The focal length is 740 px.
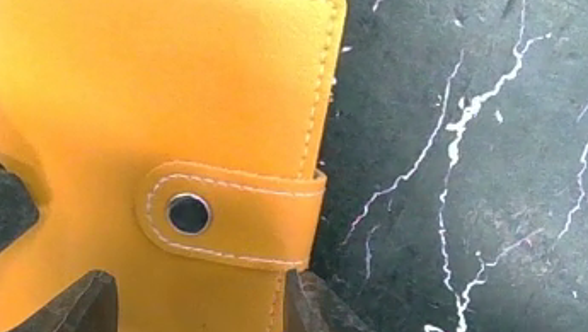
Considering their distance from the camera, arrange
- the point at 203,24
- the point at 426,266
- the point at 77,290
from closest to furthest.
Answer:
the point at 77,290 → the point at 203,24 → the point at 426,266

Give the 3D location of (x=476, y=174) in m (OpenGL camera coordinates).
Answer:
(0.041, -0.002, -0.172)

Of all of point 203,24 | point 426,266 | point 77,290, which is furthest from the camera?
point 426,266

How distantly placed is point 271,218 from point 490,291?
0.058m

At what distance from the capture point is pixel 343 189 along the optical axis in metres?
0.176

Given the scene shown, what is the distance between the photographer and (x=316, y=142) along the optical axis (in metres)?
0.157

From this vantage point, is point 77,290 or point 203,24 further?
point 203,24

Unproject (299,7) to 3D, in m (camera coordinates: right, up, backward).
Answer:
(0.001, 0.032, -0.151)

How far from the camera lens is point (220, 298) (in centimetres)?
16.7

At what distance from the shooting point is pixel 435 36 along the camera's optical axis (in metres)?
0.165

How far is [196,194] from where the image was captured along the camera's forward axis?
15.8 cm

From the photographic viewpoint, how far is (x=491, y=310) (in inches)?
7.09

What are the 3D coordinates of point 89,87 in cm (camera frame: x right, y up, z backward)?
(-4.5, 1.7, -15.8)

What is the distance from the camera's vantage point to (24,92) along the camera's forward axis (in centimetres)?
16.0

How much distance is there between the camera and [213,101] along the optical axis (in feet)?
0.513

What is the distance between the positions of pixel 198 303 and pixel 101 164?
0.127ft

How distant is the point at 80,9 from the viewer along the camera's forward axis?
6.07 inches

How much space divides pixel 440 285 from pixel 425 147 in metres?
0.034

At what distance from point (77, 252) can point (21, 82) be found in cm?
4.1

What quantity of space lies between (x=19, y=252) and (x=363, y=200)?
82 millimetres

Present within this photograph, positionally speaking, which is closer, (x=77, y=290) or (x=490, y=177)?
(x=77, y=290)

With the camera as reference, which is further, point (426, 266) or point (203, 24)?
point (426, 266)

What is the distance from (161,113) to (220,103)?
1.3cm
